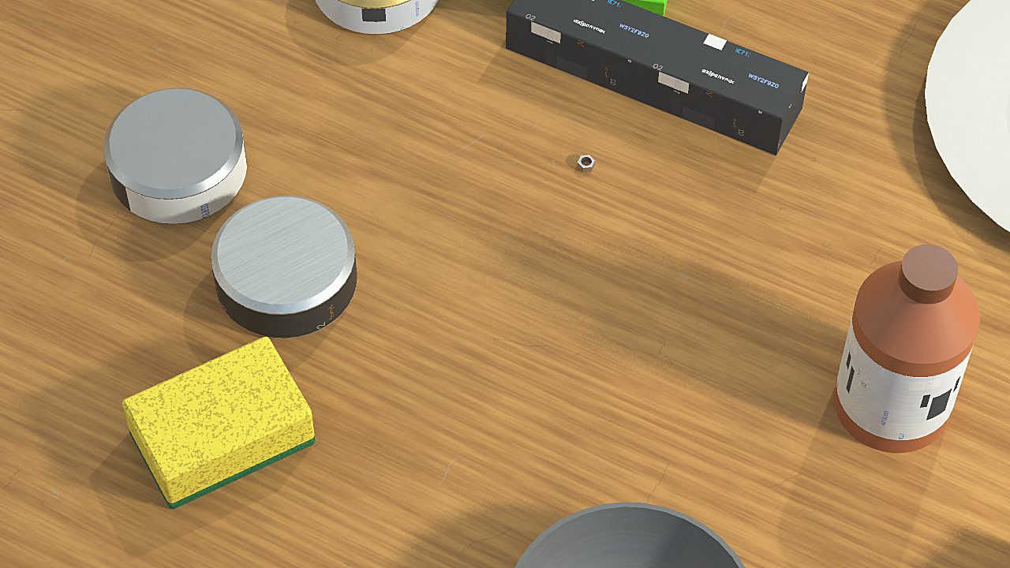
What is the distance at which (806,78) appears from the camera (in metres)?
1.446

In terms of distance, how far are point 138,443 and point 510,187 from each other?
0.940ft

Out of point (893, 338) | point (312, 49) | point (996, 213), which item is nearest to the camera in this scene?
point (893, 338)

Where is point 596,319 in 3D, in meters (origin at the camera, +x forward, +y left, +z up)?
(1.386, -0.054, -0.021)

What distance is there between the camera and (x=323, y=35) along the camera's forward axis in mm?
1507

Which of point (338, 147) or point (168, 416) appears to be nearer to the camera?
point (168, 416)

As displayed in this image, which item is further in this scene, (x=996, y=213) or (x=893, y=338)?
(x=996, y=213)

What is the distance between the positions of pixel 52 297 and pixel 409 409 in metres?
0.229

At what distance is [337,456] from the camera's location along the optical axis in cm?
133.4

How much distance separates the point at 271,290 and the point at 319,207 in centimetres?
6.5

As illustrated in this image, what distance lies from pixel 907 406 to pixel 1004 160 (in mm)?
226

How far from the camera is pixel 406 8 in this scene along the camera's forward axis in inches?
58.60

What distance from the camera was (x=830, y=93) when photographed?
148.2 centimetres

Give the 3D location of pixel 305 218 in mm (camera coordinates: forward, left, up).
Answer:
(1383, 119, 39)

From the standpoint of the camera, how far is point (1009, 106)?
147.2 centimetres

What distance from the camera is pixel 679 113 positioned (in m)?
1.467

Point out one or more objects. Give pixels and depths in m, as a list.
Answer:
- sponge [219,422]: 1.304 m
- can [175,155]: 1.409 m

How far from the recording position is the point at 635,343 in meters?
1.377
